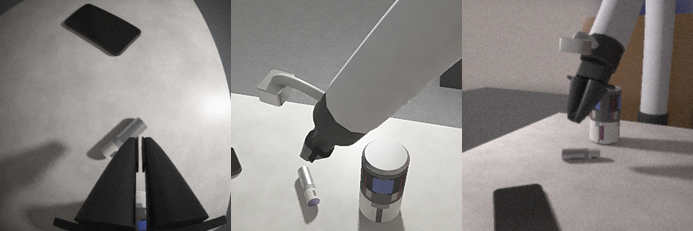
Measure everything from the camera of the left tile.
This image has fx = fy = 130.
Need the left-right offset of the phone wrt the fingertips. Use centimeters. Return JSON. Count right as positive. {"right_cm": -5.9}
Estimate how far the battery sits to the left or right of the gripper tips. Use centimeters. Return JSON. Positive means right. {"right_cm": -2.3}
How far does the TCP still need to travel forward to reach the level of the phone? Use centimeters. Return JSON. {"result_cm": 14.0}
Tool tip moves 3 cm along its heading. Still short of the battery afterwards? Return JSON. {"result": true}
